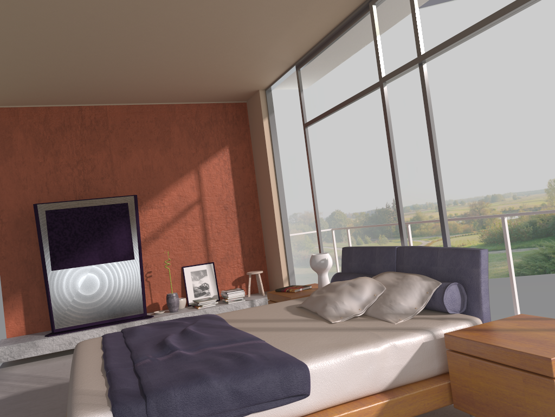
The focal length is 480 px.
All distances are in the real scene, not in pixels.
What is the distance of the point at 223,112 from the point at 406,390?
546 cm

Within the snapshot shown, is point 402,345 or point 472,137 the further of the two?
point 472,137

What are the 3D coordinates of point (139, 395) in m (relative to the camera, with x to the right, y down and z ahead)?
(-0.61, 0.81, 2.10)

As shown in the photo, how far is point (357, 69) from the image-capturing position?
2321 centimetres

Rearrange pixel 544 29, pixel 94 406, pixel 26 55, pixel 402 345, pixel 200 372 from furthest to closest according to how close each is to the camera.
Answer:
pixel 544 29, pixel 26 55, pixel 402 345, pixel 200 372, pixel 94 406

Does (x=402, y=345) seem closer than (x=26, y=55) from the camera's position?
Yes

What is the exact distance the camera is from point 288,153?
24.3 meters

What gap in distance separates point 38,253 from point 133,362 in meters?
4.13

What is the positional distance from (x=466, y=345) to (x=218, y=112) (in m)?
5.52

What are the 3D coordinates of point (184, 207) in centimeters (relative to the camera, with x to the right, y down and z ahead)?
(-133, -2, 684)

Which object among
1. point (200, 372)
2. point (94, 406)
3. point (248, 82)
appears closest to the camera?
point (94, 406)

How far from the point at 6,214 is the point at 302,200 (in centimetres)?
1865

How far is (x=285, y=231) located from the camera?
673 centimetres

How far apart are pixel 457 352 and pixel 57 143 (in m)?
5.62

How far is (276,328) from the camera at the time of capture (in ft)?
10.3

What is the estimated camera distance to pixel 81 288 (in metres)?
5.84

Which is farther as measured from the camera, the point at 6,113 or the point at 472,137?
the point at 472,137

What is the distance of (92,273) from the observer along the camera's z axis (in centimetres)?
591

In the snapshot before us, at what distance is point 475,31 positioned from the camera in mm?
3276

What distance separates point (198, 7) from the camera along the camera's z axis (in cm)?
411

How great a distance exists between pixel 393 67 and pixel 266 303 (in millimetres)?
18859

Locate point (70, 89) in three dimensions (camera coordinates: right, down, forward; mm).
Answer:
(-2488, -1427, 5767)

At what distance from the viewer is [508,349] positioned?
2135 mm
